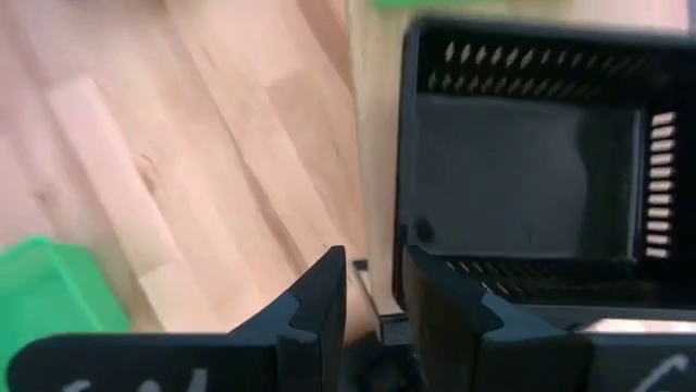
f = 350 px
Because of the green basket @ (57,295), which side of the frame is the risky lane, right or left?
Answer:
left
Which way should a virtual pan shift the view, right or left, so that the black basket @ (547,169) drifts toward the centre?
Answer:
right
